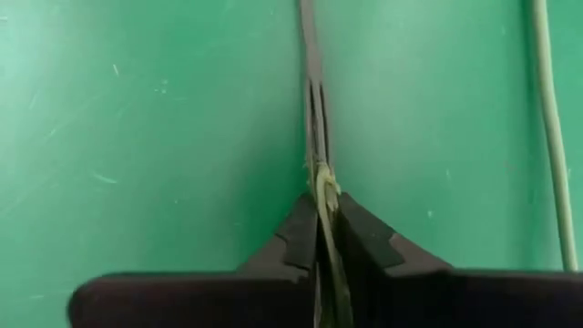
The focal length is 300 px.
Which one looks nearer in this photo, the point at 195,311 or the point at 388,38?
the point at 195,311

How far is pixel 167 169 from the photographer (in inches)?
3.64

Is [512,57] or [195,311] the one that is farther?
[512,57]

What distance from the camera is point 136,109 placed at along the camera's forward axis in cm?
9.0

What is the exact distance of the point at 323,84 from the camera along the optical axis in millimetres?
94

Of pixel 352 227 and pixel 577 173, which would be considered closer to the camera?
pixel 352 227

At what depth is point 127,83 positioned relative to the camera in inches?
3.51

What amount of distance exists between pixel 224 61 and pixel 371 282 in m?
0.074

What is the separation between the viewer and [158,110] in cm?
9.0

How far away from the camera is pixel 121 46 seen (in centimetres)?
8.8

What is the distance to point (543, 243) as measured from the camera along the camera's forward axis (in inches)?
4.08

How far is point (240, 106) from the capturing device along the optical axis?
9.2 centimetres

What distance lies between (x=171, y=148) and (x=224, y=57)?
0.032m

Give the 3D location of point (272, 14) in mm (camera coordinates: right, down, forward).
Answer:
(-5, -46, 90)

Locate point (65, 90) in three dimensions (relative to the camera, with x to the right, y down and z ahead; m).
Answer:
(-0.068, -0.022, 0.088)

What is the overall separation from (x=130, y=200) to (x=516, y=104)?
0.131 metres

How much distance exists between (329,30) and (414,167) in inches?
2.05

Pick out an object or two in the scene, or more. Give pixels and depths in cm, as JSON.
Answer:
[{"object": "thin green stem", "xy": [319, 175], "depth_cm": 9.4}]
